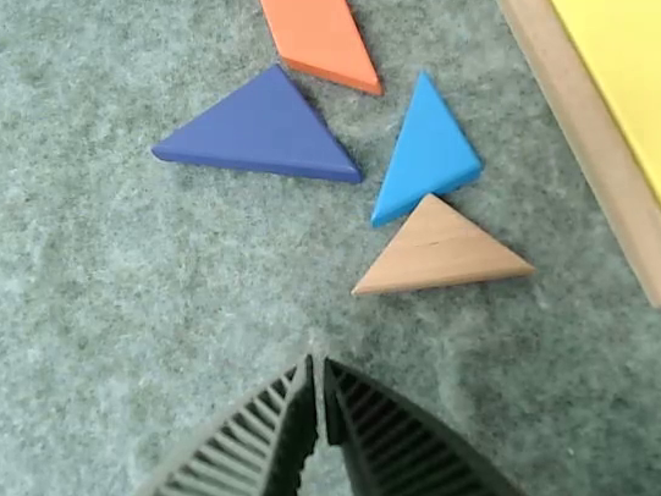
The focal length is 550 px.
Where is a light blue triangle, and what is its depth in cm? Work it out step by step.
Location: (425, 153)
Edges: (393, 147), (478, 175)
Apparent size = √((478 - 393)² + (175 - 147)²) = 89 px
Physical size ≈ 2.4 cm
Distance = focal length · physical size / apparent size = 550 · 2.4 / 89 = 14.8 cm
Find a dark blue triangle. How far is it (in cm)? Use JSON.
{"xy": [263, 128], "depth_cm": 15.9}
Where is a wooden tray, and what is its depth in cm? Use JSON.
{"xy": [580, 153], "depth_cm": 14.6}
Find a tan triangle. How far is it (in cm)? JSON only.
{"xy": [444, 252], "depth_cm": 14.5}
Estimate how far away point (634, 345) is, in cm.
13.6
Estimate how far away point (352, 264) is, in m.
0.153
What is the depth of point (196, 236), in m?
0.164
